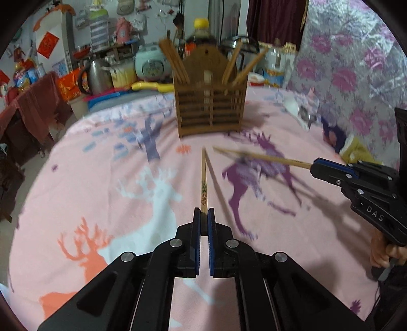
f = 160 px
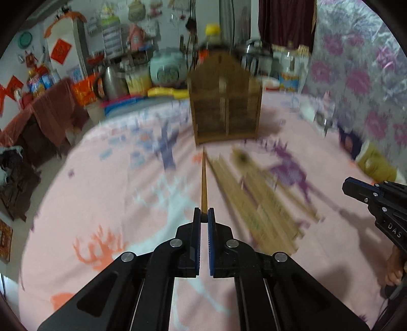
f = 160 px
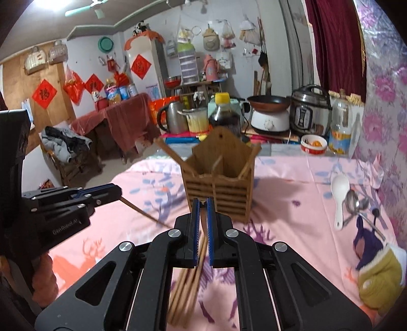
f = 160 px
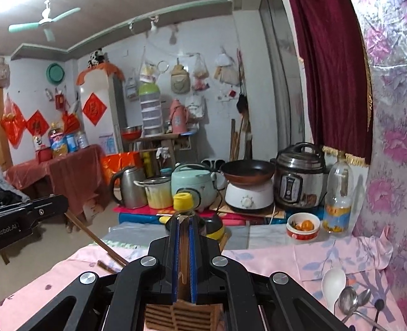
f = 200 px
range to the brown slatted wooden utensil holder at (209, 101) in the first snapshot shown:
29 centimetres
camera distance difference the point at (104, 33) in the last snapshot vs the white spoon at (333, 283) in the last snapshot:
151 centimetres
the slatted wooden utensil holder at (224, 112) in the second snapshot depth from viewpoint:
29 centimetres
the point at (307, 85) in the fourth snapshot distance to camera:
84 centimetres
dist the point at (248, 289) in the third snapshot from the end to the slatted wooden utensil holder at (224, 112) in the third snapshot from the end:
29 centimetres
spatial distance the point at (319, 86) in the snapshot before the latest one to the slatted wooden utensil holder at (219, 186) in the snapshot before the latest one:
81 centimetres
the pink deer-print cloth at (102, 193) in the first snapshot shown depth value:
21 centimetres
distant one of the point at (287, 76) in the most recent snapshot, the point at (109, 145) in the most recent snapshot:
the point at (109, 145) in the most recent snapshot
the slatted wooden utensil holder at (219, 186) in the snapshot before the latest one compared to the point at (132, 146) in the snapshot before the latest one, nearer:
the slatted wooden utensil holder at (219, 186) in the snapshot before the latest one
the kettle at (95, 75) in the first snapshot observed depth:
60 centimetres
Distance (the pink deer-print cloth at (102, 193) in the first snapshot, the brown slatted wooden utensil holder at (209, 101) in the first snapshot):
26 centimetres
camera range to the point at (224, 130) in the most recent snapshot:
236 centimetres
